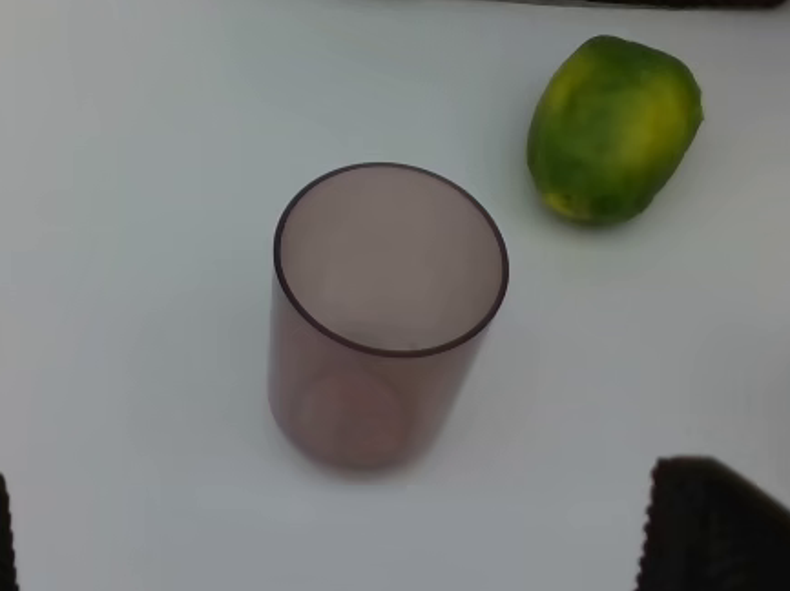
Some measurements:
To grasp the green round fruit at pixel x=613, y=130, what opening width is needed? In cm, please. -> 6.0 cm
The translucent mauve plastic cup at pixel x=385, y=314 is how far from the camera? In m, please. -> 0.386 m
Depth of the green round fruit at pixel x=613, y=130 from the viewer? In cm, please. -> 42.8 cm
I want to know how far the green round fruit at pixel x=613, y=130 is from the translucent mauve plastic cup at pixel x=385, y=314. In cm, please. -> 12.1 cm
